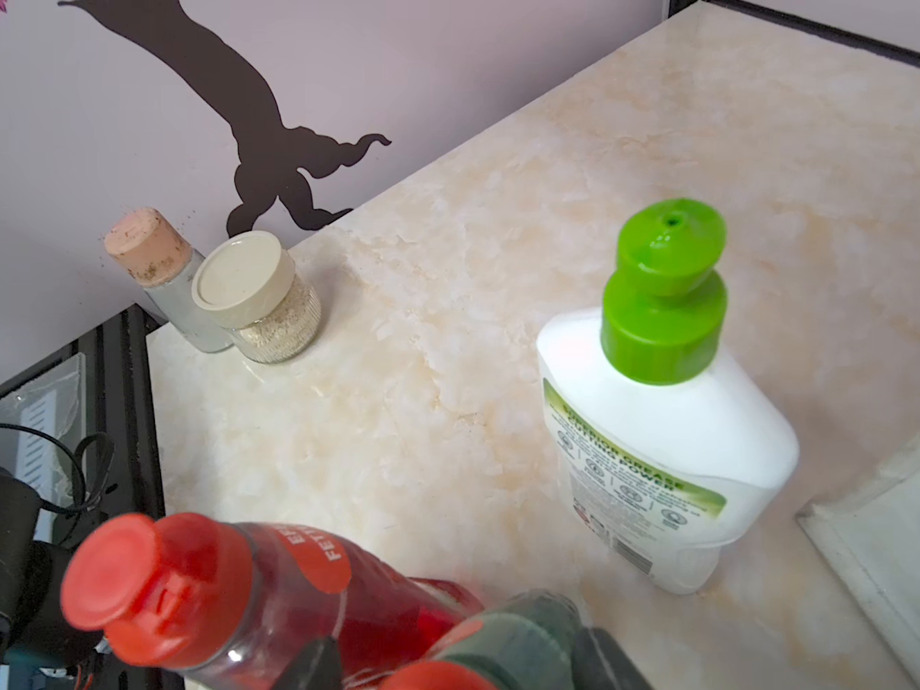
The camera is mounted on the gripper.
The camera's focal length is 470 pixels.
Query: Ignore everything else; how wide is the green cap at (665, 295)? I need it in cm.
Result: The green cap at (665, 295): about 2.9 centimeters.
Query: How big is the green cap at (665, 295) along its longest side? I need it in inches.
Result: It's 1.7 inches long.
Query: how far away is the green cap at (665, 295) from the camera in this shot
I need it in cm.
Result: I'd say 11.0 centimeters.
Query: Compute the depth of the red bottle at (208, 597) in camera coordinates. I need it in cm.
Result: 9.7 centimeters.
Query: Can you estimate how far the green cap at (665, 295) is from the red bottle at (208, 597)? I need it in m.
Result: Roughly 0.119 meters.
